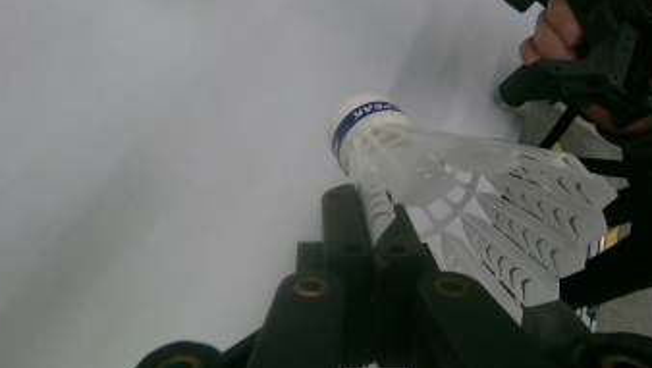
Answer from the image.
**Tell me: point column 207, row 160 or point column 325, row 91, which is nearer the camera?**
point column 207, row 160

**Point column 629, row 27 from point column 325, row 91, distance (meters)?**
0.171 m

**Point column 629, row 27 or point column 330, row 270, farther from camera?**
point column 629, row 27

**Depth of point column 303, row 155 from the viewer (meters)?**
0.251 m

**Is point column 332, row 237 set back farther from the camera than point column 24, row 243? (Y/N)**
N

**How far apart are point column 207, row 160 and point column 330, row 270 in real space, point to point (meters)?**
0.160 m

